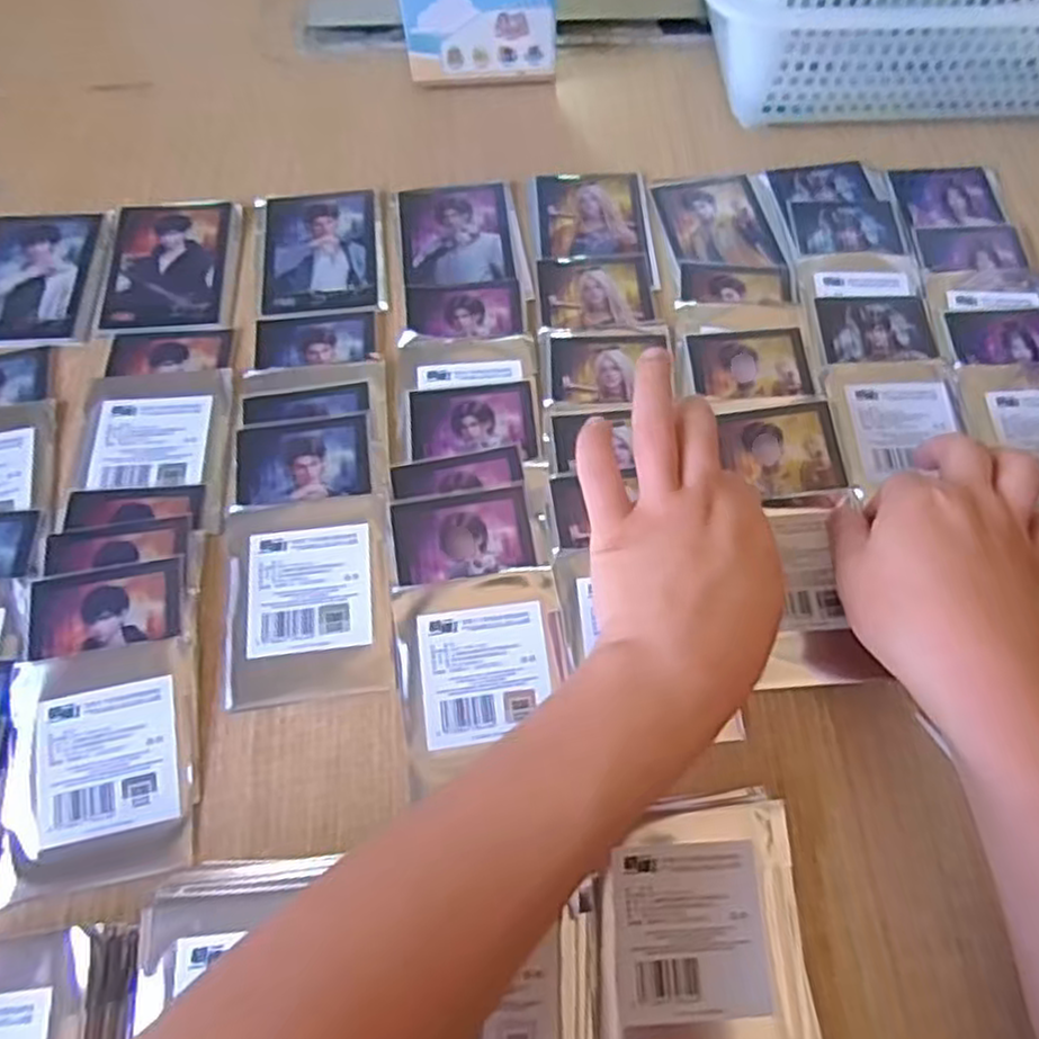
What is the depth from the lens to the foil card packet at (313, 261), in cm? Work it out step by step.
Opposite edges: (320, 195), (320, 313)
Physical size parallel to the image plane: about 7.5 cm
Size in the image = 313 - 195 = 118 px
Focal length: about 800 px
Distance from the camera = focal length * physical size / size in the image = 800 * 7.5 / 118 = 50.8 cm
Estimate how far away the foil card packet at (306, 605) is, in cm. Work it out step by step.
Opposite edges: (306, 502), (306, 700)
Physical size parallel to the image plane: about 9.8 cm
Size in the image = 700 - 502 = 198 px
Distance from the camera = focal length * physical size / size in the image = 800 * 9.8 / 198 = 39.6 cm
